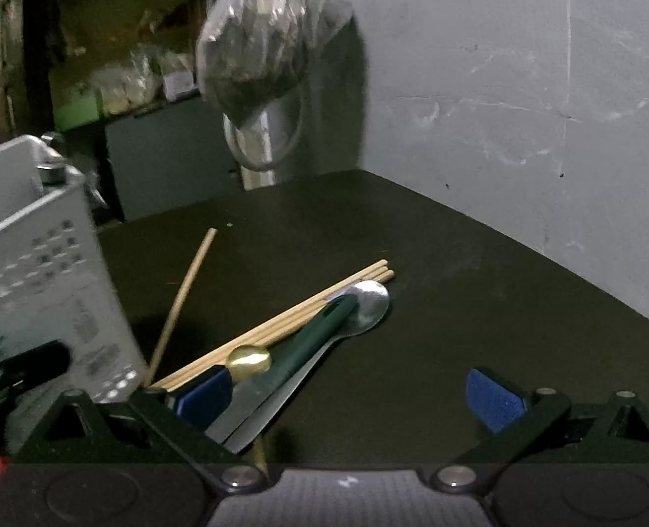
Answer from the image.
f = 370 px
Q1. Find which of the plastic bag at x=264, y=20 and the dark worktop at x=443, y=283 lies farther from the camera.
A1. the plastic bag

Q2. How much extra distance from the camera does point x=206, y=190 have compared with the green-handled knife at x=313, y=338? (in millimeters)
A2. 917 mm

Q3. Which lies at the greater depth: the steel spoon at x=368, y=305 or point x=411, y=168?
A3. point x=411, y=168

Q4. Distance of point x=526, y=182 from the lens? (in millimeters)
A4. 331 mm

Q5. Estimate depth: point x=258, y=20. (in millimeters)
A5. 416 mm

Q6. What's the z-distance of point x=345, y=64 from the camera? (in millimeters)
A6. 577 mm

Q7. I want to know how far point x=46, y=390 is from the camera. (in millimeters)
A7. 151 mm

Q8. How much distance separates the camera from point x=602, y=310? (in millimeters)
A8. 242 mm

